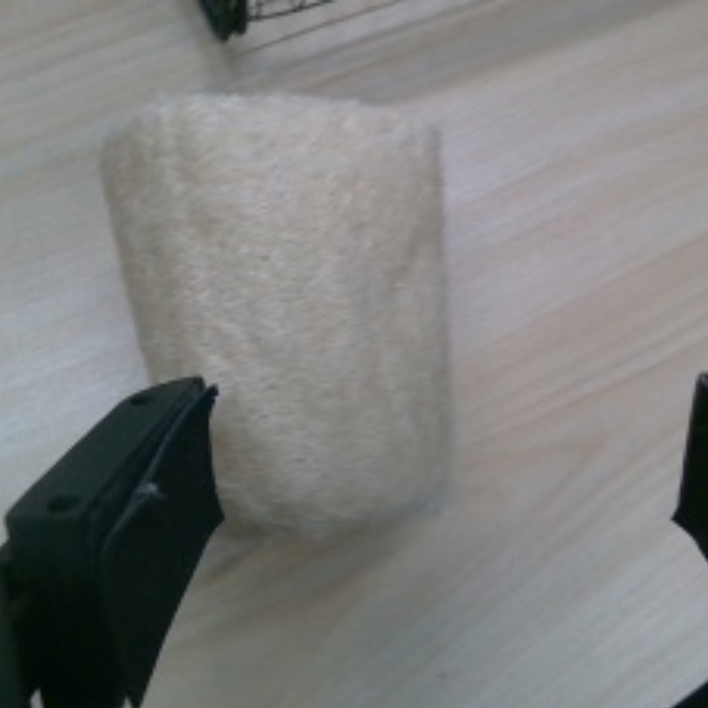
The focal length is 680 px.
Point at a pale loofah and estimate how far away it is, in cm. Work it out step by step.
Pixel: (276, 191)
Opposite edges: (269, 98), (285, 528)
Size in the image = sqrt((285 - 269)^2 + (528 - 98)^2) = 430 px
Actual size ≈ 6.9 cm
Depth = focal length * actual size / size in the image = 680 * 6.9 / 430 = 10.9 cm
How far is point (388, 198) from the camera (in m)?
0.117
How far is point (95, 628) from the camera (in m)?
0.066
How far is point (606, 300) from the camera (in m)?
0.194
